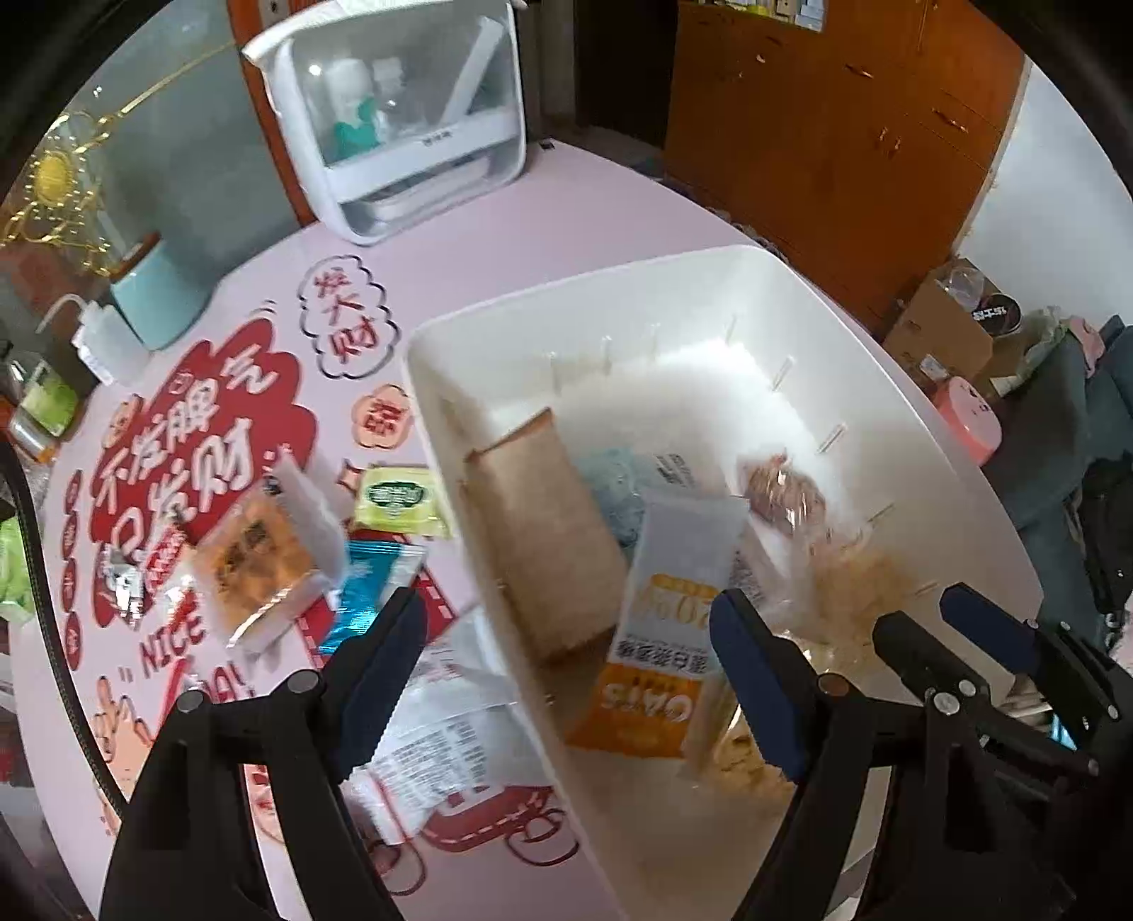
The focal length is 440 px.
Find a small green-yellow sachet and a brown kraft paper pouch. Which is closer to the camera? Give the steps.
Small green-yellow sachet: at (400, 499), depth ≈ 24.9 cm
Brown kraft paper pouch: at (545, 538), depth ≈ 20.9 cm
Compare the depths: 20.9 < 24.9
Closer to the camera: brown kraft paper pouch
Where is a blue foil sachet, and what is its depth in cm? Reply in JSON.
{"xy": [368, 595], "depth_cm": 21.2}
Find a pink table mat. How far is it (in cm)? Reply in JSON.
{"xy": [496, 234], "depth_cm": 40.4}
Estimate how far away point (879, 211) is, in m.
1.03
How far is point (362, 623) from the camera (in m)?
0.20
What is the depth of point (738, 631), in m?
0.09
